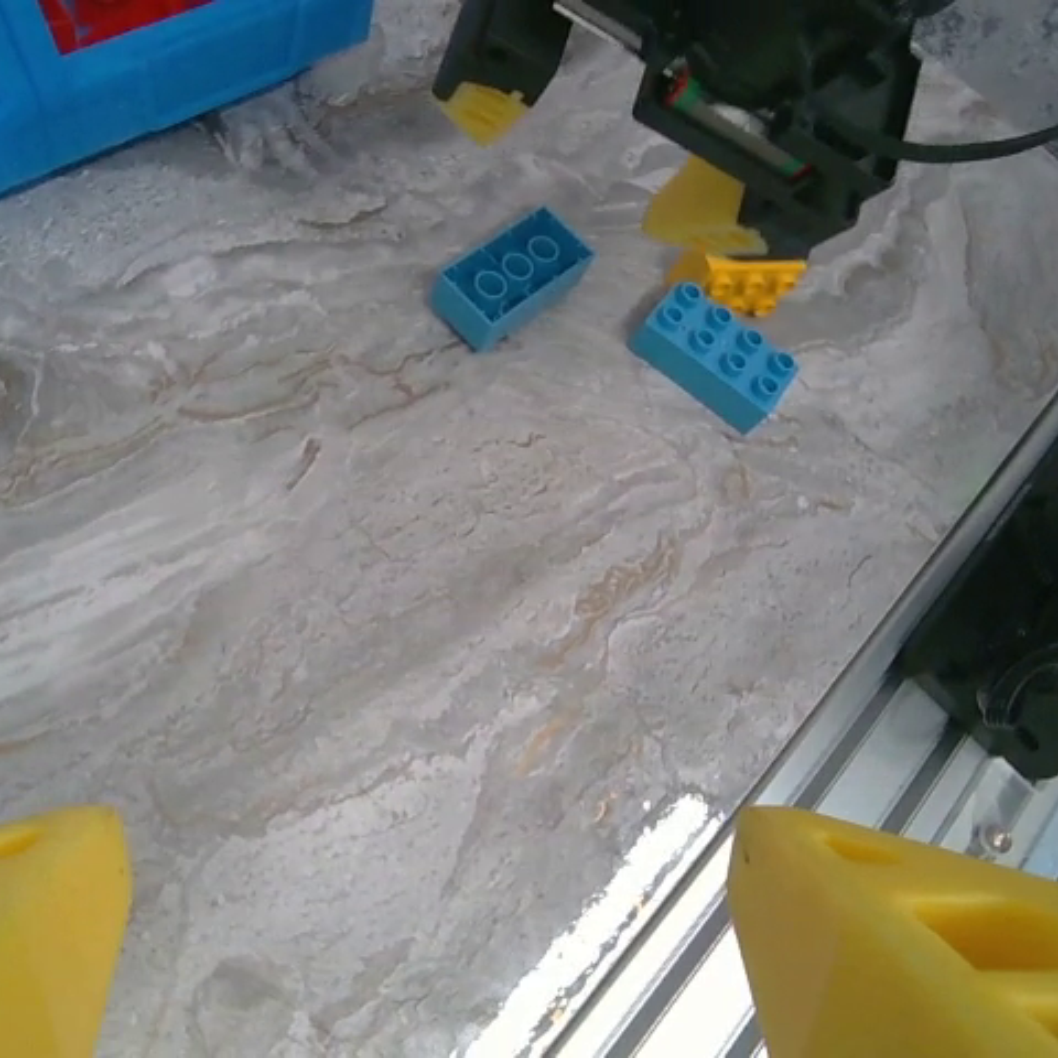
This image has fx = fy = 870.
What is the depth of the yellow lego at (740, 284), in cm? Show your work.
Physical span ~ 5.1 cm
Endpoints: (668, 279), (789, 289)
Apparent span = sqrt((789 - 668)**2 + (289 - 279)**2) = 121 px
Distance = focal length * physical span / apparent span = 870 * 5.1 / 121 = 36.7 cm
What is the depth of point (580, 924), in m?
0.278
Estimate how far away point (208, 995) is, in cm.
24.9
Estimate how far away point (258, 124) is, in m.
0.379
